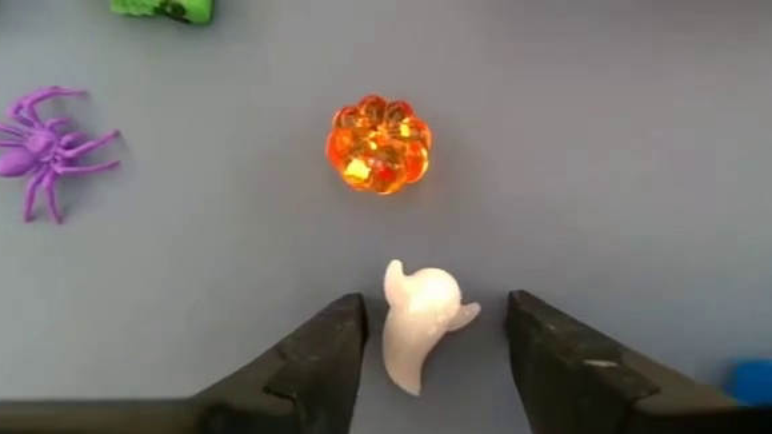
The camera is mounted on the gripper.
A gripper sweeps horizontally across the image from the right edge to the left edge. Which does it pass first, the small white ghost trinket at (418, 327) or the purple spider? the small white ghost trinket
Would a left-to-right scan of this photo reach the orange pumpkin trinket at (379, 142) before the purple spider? no
